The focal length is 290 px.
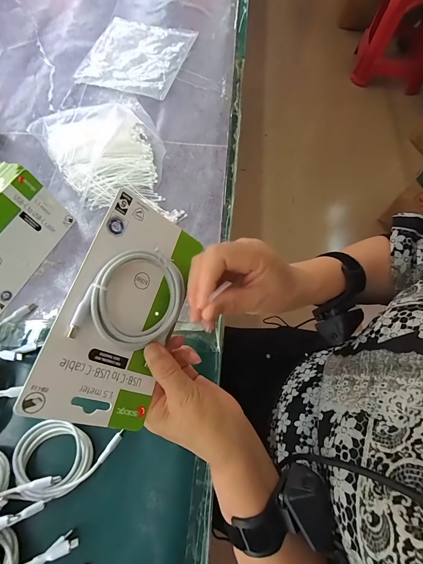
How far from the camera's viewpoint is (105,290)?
0.218 meters

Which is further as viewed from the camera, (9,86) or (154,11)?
(154,11)

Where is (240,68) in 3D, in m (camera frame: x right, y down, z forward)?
(0.060, -0.445, 0.610)

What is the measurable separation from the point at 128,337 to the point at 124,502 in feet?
0.771

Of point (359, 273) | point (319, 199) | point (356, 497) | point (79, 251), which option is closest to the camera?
point (356, 497)

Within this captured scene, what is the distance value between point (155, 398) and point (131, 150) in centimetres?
41.0

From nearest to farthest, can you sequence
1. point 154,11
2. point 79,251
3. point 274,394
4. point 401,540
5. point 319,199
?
point 401,540, point 79,251, point 274,394, point 154,11, point 319,199

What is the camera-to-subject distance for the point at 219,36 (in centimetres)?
66.5

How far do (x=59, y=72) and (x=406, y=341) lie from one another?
74.8 cm

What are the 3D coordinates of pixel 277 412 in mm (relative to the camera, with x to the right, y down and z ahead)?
(96, 192, 429)

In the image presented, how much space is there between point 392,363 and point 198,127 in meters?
0.498

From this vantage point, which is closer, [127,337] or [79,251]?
[127,337]

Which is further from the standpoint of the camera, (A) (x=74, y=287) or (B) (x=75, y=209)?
(B) (x=75, y=209)

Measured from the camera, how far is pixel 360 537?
0.203m

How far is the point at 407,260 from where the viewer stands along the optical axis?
0.335 m

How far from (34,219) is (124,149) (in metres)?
0.189

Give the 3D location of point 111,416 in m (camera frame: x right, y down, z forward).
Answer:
(-0.079, 0.107, 0.231)

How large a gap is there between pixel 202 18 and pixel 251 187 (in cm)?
187.3

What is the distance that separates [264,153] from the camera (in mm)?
2293

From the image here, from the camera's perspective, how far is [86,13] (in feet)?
2.237

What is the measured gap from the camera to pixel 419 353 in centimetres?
22.6

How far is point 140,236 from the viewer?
25.3 centimetres

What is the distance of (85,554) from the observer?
1.013ft
